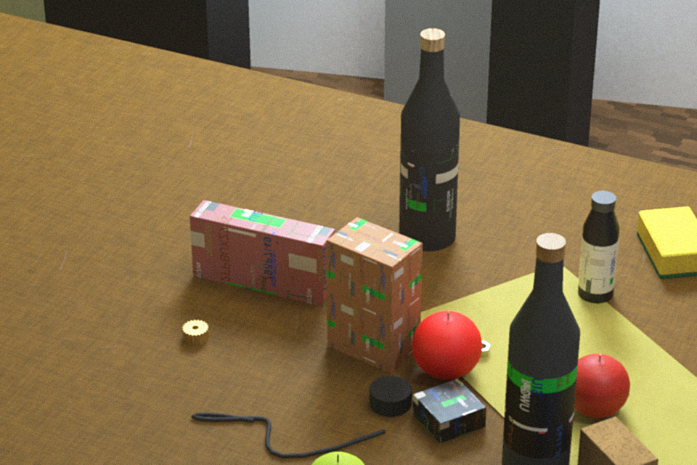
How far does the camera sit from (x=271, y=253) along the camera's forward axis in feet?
7.662

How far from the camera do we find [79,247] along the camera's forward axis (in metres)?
2.462

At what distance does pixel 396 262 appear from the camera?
7.067 ft

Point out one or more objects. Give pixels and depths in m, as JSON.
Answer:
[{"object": "bottle", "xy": [430, 152], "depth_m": 2.369}]

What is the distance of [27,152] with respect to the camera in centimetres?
266.4

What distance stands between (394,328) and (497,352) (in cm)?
14.5

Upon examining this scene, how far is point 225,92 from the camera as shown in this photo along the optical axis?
9.219ft

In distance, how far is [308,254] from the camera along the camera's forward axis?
7.590ft

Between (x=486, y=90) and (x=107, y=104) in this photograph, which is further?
(x=486, y=90)

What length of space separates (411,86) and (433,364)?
2175 millimetres

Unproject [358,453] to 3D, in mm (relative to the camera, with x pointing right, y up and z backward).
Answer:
(11, -250, -2113)

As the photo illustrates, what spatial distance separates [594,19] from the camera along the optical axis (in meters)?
3.630

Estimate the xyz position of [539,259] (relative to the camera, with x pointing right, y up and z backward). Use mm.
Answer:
(197, -27, -1928)

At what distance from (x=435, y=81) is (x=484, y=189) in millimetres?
286

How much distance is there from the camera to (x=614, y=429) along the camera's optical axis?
6.746 feet

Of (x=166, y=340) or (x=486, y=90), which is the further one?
(x=486, y=90)

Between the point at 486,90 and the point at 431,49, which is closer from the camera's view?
the point at 431,49

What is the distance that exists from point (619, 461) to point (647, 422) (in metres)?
0.154
